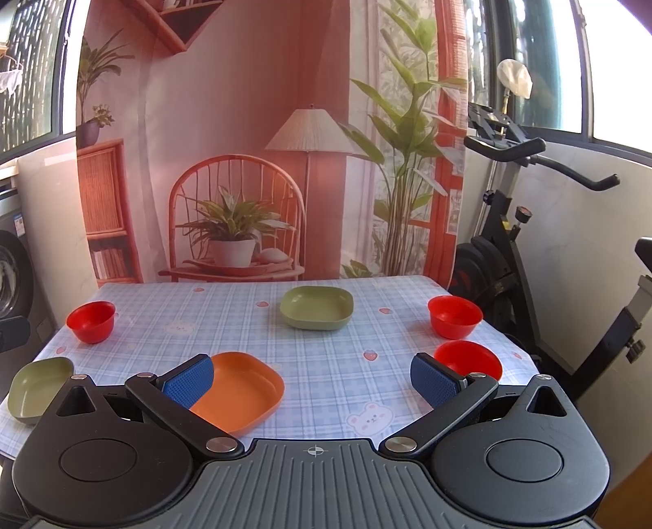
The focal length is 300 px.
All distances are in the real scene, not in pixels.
**how far point [504, 125] from point [170, 275]
Tell me briefly.**
Estimated: 124.6cm.

**how far point [382, 516] from point [166, 100]
Tell me briefly.**
Estimated: 94.6cm.

**how far point [172, 501] from point [314, 169]
Tell me briefly.**
Estimated: 85.8cm.

**How far does point [172, 501] lie from the point of view of this shot? Tell me briefly.**
Roughly 3.9cm from the viewpoint.

**nearer the camera? point [382, 516] or point [166, 100]
Tell me briefly.**
That would be point [382, 516].

**What's the depth of point [314, 169] in this frame? Tell me briefly.**
The camera is 81.8cm from point [314, 169].

**Which of point [181, 143] and point [170, 275] is at the front, depth-wise? Tell me briefly.**
Point [181, 143] is closer to the camera.

**What is the distance between the camera and point [504, 125]? Tell me briefly.**
Approximately 79.3cm.

